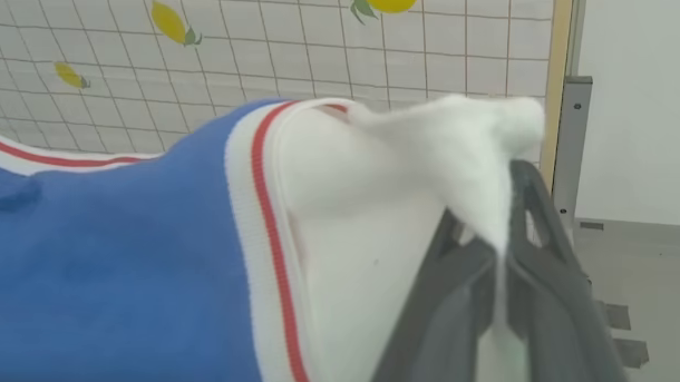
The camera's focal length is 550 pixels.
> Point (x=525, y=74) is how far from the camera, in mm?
That's 622 millimetres.
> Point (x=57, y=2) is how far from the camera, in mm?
That's 773 millimetres.
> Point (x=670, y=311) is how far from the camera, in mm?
That's 859 millimetres.
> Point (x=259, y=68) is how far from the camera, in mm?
That's 743 millimetres.
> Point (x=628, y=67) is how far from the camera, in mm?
That's 752 millimetres.
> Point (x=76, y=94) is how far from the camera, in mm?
That's 874 millimetres.
